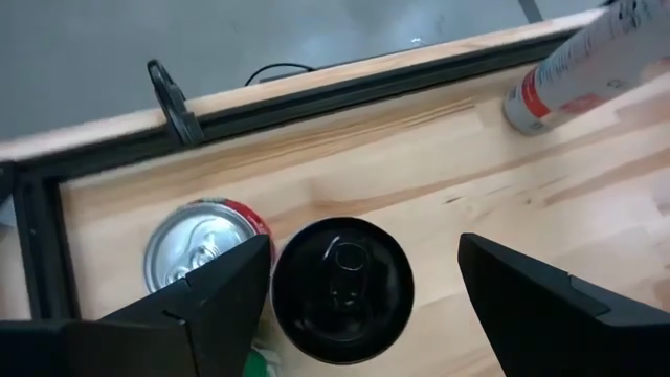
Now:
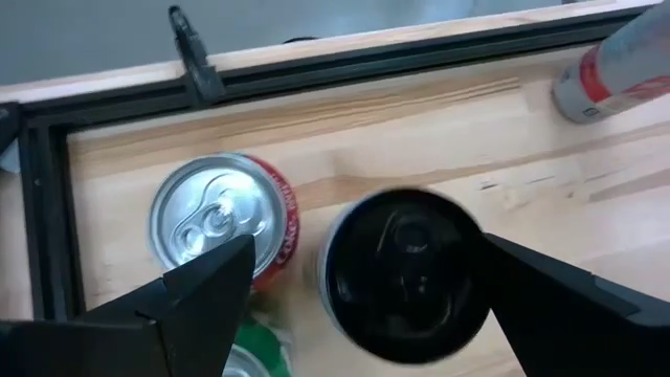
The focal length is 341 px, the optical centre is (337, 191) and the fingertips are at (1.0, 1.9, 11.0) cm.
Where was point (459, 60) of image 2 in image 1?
[414, 88]
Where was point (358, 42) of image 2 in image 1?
[320, 78]
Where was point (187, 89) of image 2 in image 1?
[169, 134]
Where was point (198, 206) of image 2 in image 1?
[186, 250]
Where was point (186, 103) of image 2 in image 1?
[170, 147]
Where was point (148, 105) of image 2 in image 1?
[133, 151]
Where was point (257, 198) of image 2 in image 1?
[235, 238]
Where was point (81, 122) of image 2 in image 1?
[72, 172]
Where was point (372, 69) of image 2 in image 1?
[334, 103]
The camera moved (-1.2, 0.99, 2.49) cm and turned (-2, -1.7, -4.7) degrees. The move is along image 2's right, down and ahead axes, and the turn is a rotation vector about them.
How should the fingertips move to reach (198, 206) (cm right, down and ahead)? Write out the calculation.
Same point in image 1: (186, 250)
Lens distortion: small
Corrected for the turn = (186, 250) rotated by (2, 1.7, 4.7) degrees = (195, 225)
Disparity in y = 225 − 206 = 19 px
Pixels from centre = 225 − 191 = 34 px
Depth = (focal length × move down − pixels from centre × move ahead) ÷ disparity = (341 × 0.99 − 34 × 2.49) ÷ 19 = (337.59 − 84.66) ÷ 19 = 252.93 ÷ 19 = 13.3 cm
Right of the camera = (x − centre x) × depth ÷ focal length = (198 − 337) × 13.3 ÷ 341 = -5.4 cm
Down from the camera = (y − centre y) × depth ÷ focal length = (206 − 191) × 13.3 ÷ 341 = 0.6 cm
From the fingertips = (right, down, depth) − fingertips = (-5.4, 0.6, 13.3) − (1.0, 1.9, 11.0) = (-6.4, -1.3, 2.3) cm
Between the fingers? no
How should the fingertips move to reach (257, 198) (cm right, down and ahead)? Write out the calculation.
Same point in image 1: (235, 238)
Lens distortion: small
Corrected for the turn = (235, 238) rotated by (2, 1.7, 4.7) degrees = (243, 218)
Disparity in y = 218 − 198 = 20 px
Pixels from centre = 218 − 191 = 27 px
Depth = (focal length × move down − pixels from centre × move ahead) ÷ disparity = (341 × 0.99 − 27 × 2.49) ÷ 20 = (337.59 − 67.23) ÷ 20 = 270.36 ÷ 20 = 13.5 cm
Right of the camera = (x − centre x) × depth ÷ focal length = (257 − 337) × 13.5 ÷ 341 = -3.2 cm
Down from the camera = (y − centre y) × depth ÷ focal length = (198 − 191) × 13.5 ÷ 341 = 0.3 cm
From the fingertips = (right, down, depth) − fingertips = (-3.2, 0.3, 13.5) − (1.0, 1.9, 11.0) = (-4.2, -1.6, 2.5) cm
Between the fingers? no
